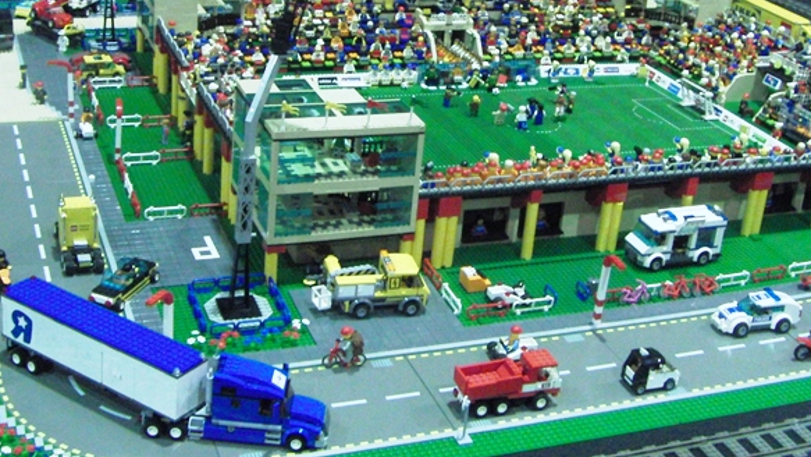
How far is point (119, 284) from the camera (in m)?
1.505
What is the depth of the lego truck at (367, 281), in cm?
155.2
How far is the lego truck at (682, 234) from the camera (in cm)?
176.6
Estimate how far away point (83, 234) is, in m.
1.581
